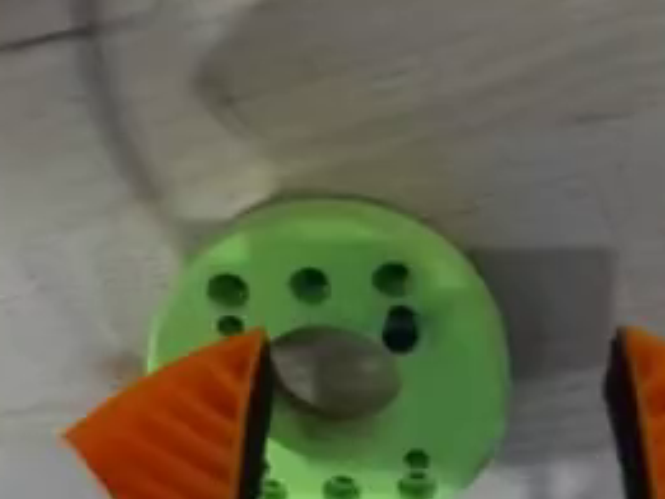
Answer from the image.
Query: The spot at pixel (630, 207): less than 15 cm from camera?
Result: no
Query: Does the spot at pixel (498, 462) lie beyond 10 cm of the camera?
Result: yes
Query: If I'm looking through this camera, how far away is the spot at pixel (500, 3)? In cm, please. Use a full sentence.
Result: The spot at pixel (500, 3) is at a depth of 20.8 cm.
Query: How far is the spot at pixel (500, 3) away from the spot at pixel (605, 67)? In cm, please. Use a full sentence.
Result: The actual distance between the spot at pixel (500, 3) and the spot at pixel (605, 67) is close to 2.8 cm.
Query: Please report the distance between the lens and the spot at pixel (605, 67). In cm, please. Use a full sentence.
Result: The distance from the camera to the spot at pixel (605, 67) is 20.9 cm.
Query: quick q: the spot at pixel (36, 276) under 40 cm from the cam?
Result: yes
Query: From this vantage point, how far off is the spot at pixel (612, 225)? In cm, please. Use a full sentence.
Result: From the look of it, the spot at pixel (612, 225) is 22.2 cm from the camera.
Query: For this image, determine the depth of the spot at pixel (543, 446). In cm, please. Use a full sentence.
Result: The spot at pixel (543, 446) appears at a camera distance of 24.7 cm.
